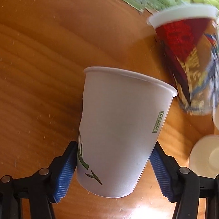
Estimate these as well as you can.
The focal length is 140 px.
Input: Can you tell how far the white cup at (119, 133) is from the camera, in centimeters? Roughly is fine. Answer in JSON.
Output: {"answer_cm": 8}
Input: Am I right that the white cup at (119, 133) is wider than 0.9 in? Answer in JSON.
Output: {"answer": true}
